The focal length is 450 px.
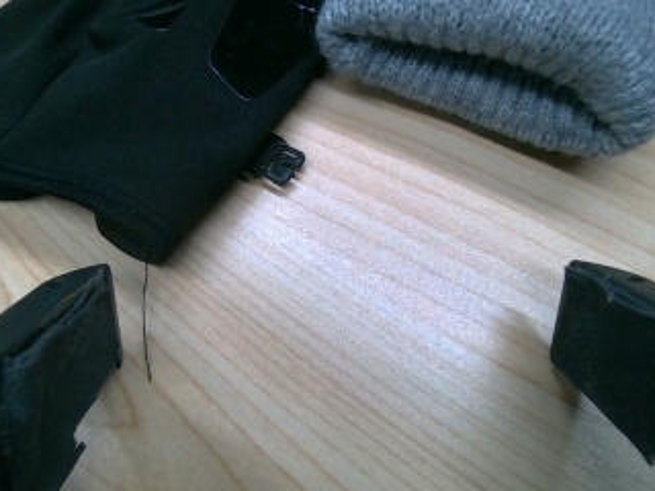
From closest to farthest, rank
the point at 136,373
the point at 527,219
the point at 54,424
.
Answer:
the point at 54,424 < the point at 136,373 < the point at 527,219

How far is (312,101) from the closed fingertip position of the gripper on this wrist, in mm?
52

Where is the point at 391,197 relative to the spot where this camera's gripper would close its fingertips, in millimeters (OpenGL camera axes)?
(16, 19, -4)

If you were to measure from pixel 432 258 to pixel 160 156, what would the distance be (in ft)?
0.227

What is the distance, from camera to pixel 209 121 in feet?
0.355

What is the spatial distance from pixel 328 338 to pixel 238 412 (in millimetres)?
24

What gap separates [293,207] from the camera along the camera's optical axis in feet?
0.371

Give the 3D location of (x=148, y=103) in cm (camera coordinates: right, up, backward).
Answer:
(-4.4, 3.5, -10.5)

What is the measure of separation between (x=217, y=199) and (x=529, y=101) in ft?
0.267

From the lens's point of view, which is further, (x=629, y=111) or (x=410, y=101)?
(x=410, y=101)

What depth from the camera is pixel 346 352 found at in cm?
9.8

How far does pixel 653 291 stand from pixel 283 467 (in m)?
0.070

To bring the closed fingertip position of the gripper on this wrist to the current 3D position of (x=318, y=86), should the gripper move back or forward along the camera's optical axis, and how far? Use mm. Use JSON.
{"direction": "forward", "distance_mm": 20}

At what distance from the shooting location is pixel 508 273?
109 mm

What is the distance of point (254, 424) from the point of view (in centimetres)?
8.9

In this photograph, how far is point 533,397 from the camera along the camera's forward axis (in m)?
0.097

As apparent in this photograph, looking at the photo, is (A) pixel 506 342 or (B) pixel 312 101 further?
(B) pixel 312 101

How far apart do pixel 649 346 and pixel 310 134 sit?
0.090 metres

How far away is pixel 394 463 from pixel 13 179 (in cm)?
10.4

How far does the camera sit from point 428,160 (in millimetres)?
123

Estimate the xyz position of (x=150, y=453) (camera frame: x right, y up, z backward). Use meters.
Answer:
(-0.035, -0.041, -0.085)

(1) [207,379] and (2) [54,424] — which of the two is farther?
(1) [207,379]

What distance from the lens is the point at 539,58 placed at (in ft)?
0.339

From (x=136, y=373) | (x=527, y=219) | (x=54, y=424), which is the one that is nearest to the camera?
(x=54, y=424)

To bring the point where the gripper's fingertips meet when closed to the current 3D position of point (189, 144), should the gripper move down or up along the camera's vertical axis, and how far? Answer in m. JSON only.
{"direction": "up", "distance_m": 0.031}

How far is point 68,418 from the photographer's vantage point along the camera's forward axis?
0.215 feet

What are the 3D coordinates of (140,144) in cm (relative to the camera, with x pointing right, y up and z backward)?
(-4.4, 2.4, -10.2)
